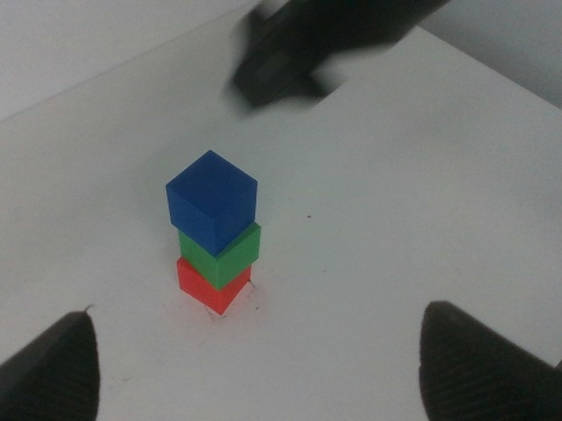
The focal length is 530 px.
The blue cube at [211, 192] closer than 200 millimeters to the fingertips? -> Nope
